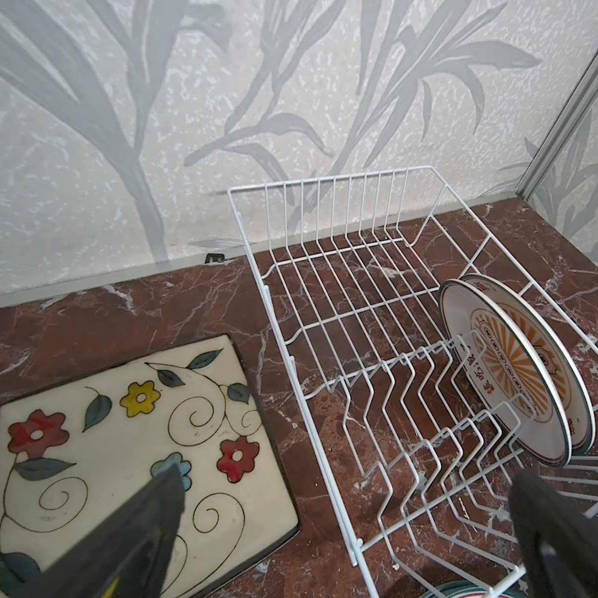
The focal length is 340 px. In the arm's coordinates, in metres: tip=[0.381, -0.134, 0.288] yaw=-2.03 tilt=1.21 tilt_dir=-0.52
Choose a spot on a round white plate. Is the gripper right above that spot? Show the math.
Round white plate: pixel (504, 368)
Going straight down, the gripper lands at: (285, 582)
Error right in the image ~ 0.193 m
Error up in the image ~ 0.150 m
Image right, in the arm's axes = (cos(yaw), sin(yaw)) = (cos(-2.03), sin(-2.03)) = (-0.443, -0.896)
Image up, in the arm's axes = (-sin(yaw), cos(yaw)) = (0.896, -0.443)
Move = error right * image right + error up * image up = 0.193 * (-0.443, -0.896) + 0.150 * (0.896, -0.443) = (0.049, -0.239) m
Goal = tip + move = (0.381, -0.134) + (0.049, -0.239) = (0.430, -0.373) m
Distance to move = sqrt(0.049**2 + (-0.239)**2) = 0.244 m
Lined up (within 0.02 m)? 0.244 >= 0.02, so no
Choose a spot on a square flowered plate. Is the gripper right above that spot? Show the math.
Square flowered plate: pixel (165, 412)
Going straight down, the gripper lands at: (285, 582)
Error right in the image ~ -0.135 m
Error up in the image ~ 0.121 m
Image right, in the arm's axes = (cos(yaw), sin(yaw)) = (cos(-2.03), sin(-2.03)) = (-0.443, -0.896)
Image up, in the arm's axes = (-sin(yaw), cos(yaw)) = (0.896, -0.443)
Move = error right * image right + error up * image up = -0.135 * (-0.443, -0.896) + 0.121 * (0.896, -0.443) = (0.168, 0.067) m
Goal = tip + move = (0.381, -0.134) + (0.168, 0.067) = (0.549, -0.067) m
Distance to move = sqrt(0.168**2 + 0.067**2) = 0.181 m
Lined up (within 0.02 m)? 0.181 >= 0.02, so no
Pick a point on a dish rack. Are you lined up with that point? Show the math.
Dish rack: pixel (421, 457)
Going straight down, the gripper lands at: (285, 582)
Error right in the image ~ 0.142 m
Error up in the image ~ 0.105 m
Image right, in the arm's axes = (cos(yaw), sin(yaw)) = (cos(-2.03), sin(-2.03)) = (-0.443, -0.896)
Image up, in the arm's axes = (-sin(yaw), cos(yaw)) = (0.896, -0.443)
Move = error right * image right + error up * image up = 0.142 * (-0.443, -0.896) + 0.105 * (0.896, -0.443) = (0.031, -0.174) m
Goal = tip + move = (0.381, -0.134) + (0.031, -0.174) = (0.412, -0.308) m
Distance to move = sqrt(0.031**2 + (-0.174)**2) = 0.177 m
Lined up (within 0.02 m)? 0.177 >= 0.02, so no
